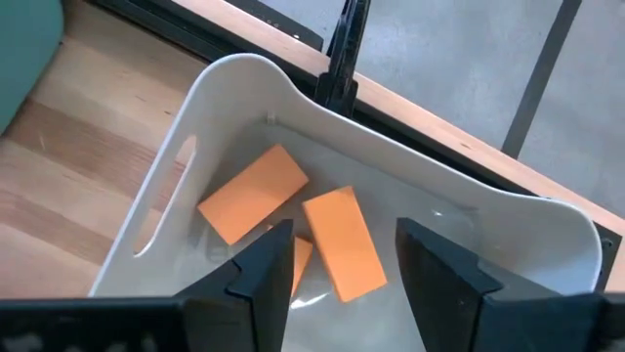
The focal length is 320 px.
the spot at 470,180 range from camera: 16.7 cm
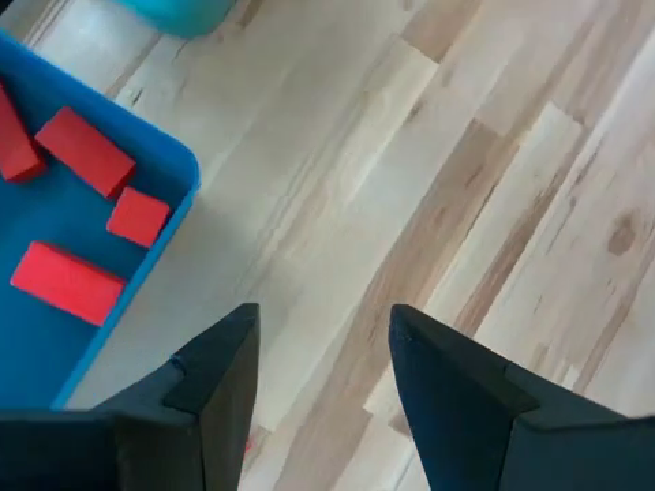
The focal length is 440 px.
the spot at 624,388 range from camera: 35.5 cm
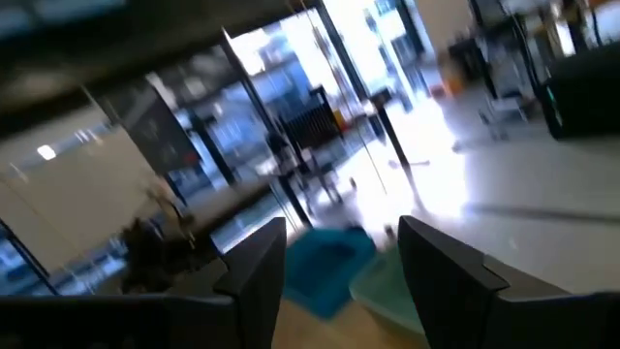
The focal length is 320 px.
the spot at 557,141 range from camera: 245.6 cm
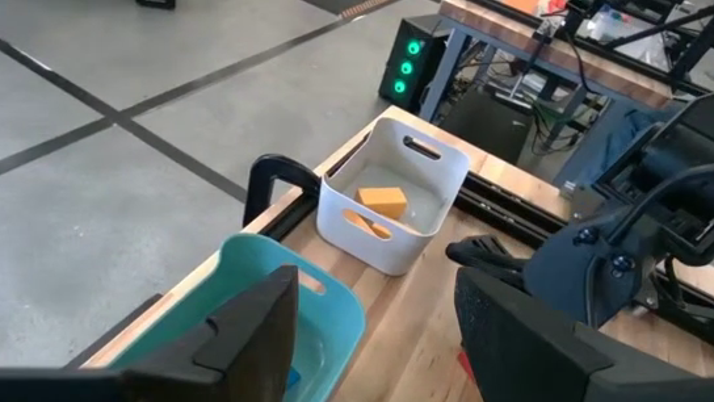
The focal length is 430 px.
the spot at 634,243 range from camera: 29.0 cm
